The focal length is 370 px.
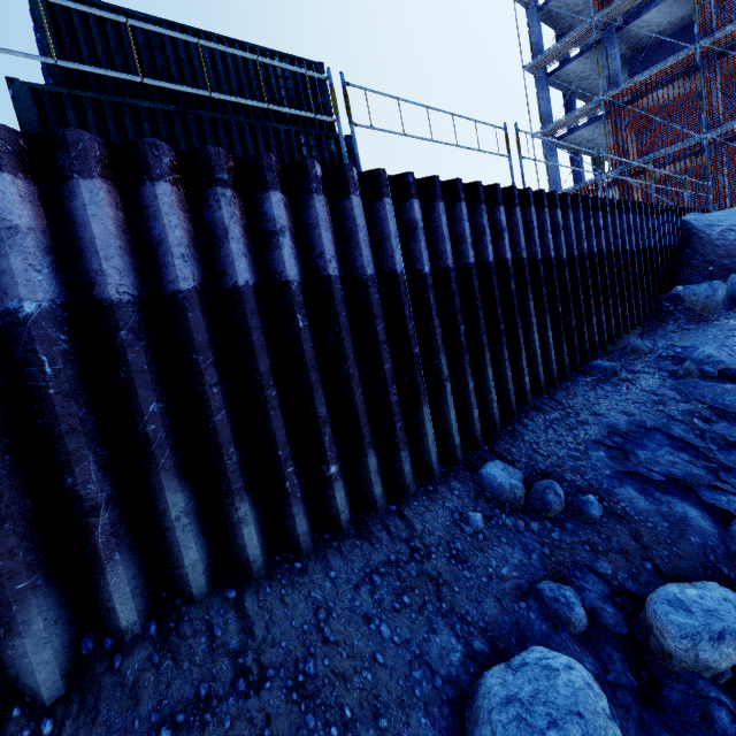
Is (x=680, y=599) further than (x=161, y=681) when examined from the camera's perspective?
Yes

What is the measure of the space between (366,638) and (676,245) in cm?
1480

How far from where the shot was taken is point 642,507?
466cm

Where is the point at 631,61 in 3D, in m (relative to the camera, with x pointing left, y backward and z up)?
(-16.81, -23.44, 19.52)

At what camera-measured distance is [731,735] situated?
9.40ft

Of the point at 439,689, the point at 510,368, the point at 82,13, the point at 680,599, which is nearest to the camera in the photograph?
the point at 439,689

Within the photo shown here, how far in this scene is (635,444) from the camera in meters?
5.62

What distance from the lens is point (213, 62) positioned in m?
8.27

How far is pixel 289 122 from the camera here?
928 cm

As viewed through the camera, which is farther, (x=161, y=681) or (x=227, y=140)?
(x=227, y=140)

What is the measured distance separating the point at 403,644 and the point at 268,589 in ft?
4.28

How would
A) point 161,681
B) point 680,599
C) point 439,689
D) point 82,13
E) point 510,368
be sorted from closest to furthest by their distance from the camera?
point 161,681
point 439,689
point 680,599
point 510,368
point 82,13

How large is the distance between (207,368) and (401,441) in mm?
2433

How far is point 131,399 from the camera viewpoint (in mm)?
2900

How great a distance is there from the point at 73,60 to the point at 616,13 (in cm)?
2647

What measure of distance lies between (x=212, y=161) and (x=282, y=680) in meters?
4.37

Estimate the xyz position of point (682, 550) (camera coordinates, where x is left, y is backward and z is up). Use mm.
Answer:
(-3622, -4238, -2099)

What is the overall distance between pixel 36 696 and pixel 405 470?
3.56m

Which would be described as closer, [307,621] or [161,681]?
[161,681]

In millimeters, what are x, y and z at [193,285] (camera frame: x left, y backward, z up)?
(1493, -3154, 705)

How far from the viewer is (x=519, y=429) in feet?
19.2

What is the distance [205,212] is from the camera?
333 centimetres

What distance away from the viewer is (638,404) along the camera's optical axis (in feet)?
21.3
